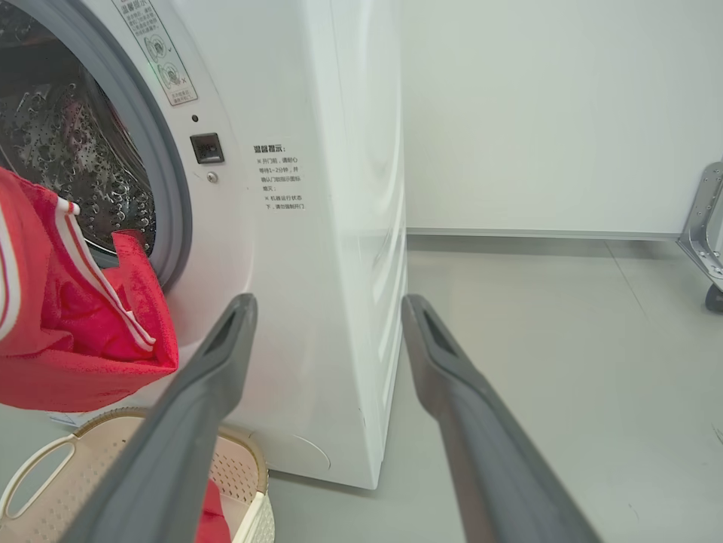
Estimate how far from the lens the plain white wall seen at <586, 113> is.
Answer:
Roughly 0.797 meters
what depth is the angled metal bracket seen at <706, 219> at
Answer:
Roughly 0.857 meters
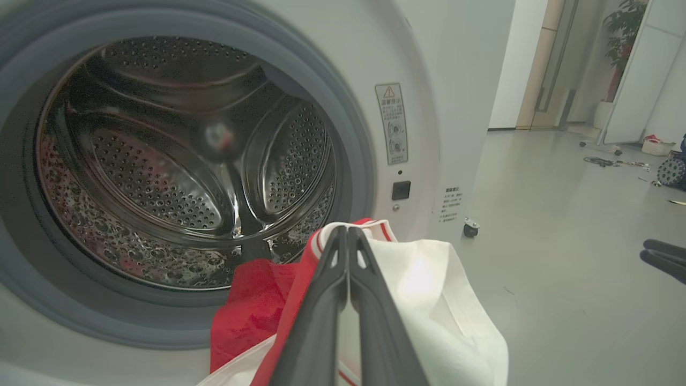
Estimate how far from the lens the point at <99, 262> is.
Answer:
Roughly 0.252 meters
what depth is the point at <88, 252> at
Answer:
Roughly 0.248 meters
